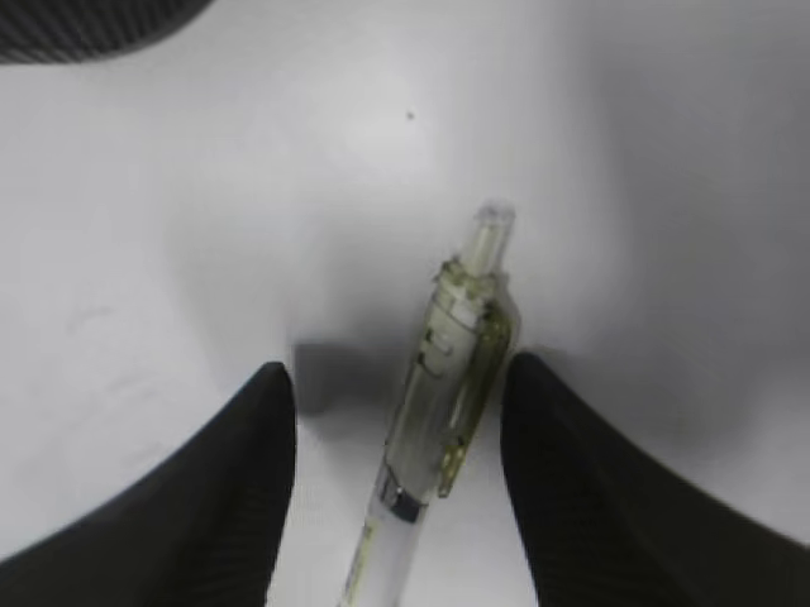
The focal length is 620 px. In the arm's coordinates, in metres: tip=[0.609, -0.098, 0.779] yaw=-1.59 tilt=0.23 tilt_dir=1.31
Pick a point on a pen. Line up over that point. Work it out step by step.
Pen: at (446, 381)
Where the gripper would land: (401, 410)
Error right in the picture: about 0.009 m
Error up in the picture: about 0.011 m
Picture right, in the arm's axes = (cos(yaw), sin(yaw)) = (cos(-1.59), sin(-1.59)) = (-0.019, -1.000)
Picture up, in the arm's axes = (-sin(yaw), cos(yaw)) = (1.000, -0.019)
Move = error right * picture right + error up * picture up = 0.009 * (-0.019, -1.000) + 0.011 * (1.000, -0.019) = (0.011, -0.009) m
Target = tip + move = (0.609, -0.098) + (0.011, -0.009) = (0.620, -0.107) m
Distance to move = sqrt(0.011^2 + (-0.009)^2) = 0.014 m
Lined up before the move (within 0.02 m)? 0.014 < 0.02, so yes
